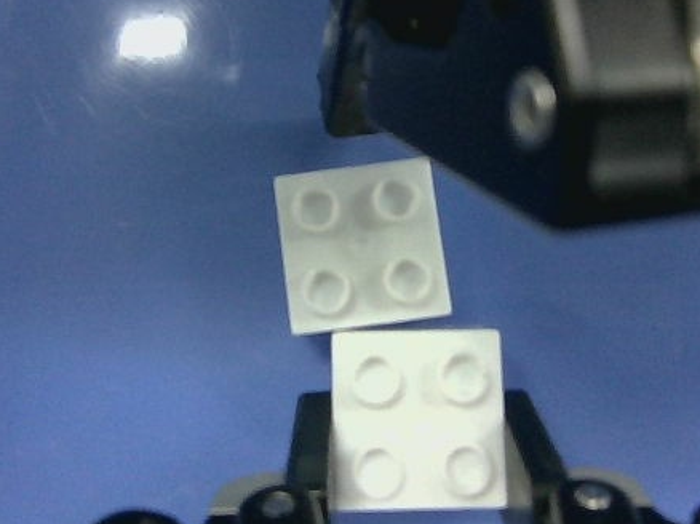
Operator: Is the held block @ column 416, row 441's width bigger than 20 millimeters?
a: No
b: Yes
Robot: b: Yes
